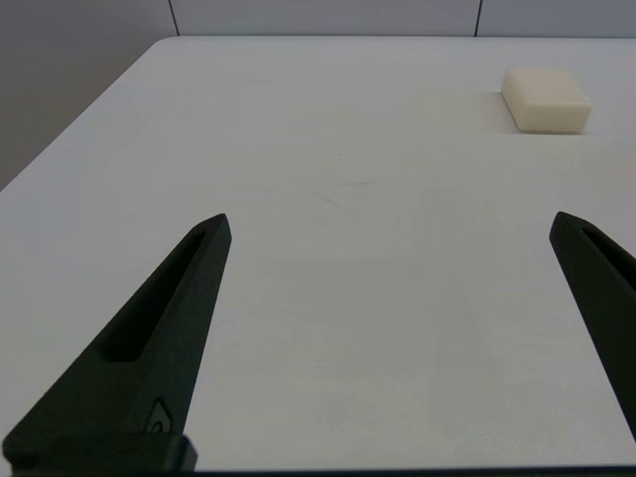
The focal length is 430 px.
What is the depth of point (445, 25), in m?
0.562
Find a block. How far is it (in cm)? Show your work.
Pixel: (547, 101)
Endpoints: (504, 99), (589, 101)
Apparent size = √((589 - 504)² + (101 - 99)²) = 85 px
Physical size ≈ 7.4 cm
Distance = focal length × physical size / apparent size = 430 × 7.4 / 85 = 37.4 cm
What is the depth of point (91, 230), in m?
0.289
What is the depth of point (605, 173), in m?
0.340
